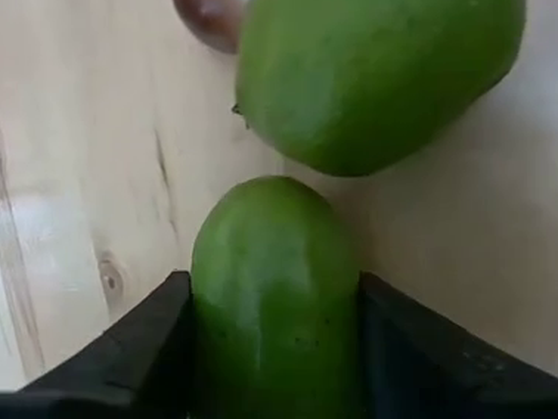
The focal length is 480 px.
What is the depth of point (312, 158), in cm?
9.0
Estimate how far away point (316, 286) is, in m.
0.090
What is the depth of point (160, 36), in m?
0.134
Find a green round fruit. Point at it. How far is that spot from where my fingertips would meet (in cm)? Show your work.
Where the fingertips would meet: pixel (273, 293), depth ~ 11.0 cm
Green round fruit: pixel (387, 18), depth ~ 7.2 cm
Forward = object depth - fingertip depth = 7.2 - 11.0 = -3.8 cm
Right of the fingertips ~ 1.4 cm
Down from the fingertips ~ -4.8 cm
Straight-line distance = sqrt(forward**2 + right**2 + down**2) = sqrt((-3.8)**2 + 1.4**2 + (-4.8)**2) = 6.3 cm
